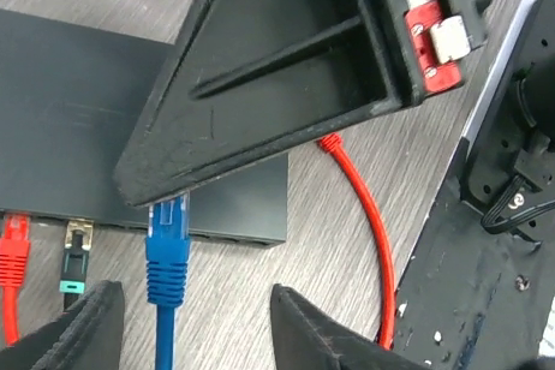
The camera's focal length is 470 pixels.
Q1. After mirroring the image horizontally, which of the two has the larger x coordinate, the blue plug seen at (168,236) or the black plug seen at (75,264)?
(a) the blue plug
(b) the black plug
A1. (b)

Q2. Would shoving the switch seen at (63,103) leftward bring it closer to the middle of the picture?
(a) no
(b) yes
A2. (a)

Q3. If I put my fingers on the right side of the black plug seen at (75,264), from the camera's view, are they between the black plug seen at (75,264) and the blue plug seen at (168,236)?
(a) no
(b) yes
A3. (b)

